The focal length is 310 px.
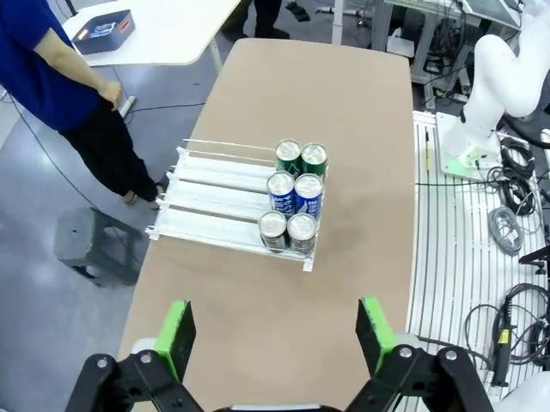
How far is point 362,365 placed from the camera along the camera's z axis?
0.55m

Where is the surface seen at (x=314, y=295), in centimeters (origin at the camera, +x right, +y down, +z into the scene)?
(7.8, 18.0, 62.1)

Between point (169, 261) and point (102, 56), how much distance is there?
996mm

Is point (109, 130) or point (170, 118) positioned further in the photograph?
point (170, 118)

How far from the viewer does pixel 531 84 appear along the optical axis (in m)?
0.49

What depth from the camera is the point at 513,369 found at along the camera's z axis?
0.59 meters

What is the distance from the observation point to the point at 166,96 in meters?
2.14

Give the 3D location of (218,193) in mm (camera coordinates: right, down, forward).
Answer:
(-136, -35, 723)

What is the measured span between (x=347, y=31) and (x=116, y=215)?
91.74 inches

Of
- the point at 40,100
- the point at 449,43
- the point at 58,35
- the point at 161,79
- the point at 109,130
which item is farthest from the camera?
the point at 161,79

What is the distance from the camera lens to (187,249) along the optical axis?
2.234 feet

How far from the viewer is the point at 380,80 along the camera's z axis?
2.803 ft

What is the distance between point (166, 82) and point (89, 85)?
4.683 feet

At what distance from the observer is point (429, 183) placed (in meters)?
0.85

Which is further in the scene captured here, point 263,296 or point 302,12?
point 302,12

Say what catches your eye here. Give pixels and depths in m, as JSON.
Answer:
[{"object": "dispenser", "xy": [216, 210], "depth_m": 0.706}, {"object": "grey stool", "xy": [90, 250], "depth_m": 1.222}]

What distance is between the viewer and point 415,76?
72.97 inches

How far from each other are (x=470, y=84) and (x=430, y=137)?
56.95 inches
